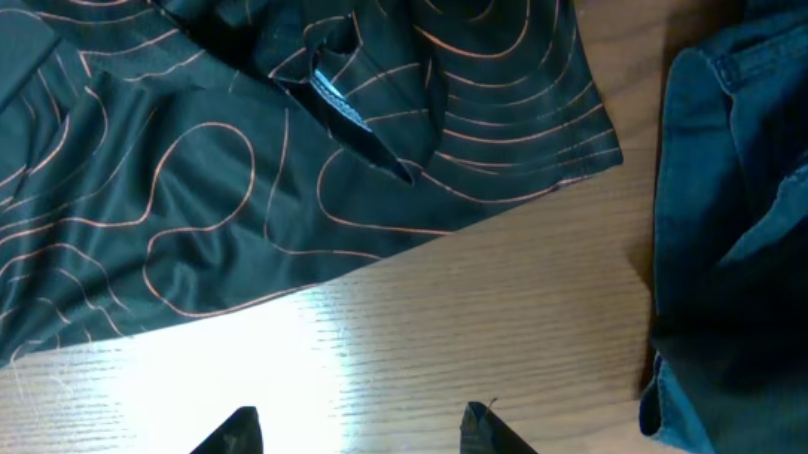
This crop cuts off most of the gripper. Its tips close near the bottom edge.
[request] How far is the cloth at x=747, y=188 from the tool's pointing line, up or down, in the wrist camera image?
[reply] 1.1 centimetres up.
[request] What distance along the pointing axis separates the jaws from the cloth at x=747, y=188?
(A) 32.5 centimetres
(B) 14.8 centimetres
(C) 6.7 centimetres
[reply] B
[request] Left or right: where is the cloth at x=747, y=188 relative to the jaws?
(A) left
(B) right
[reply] B
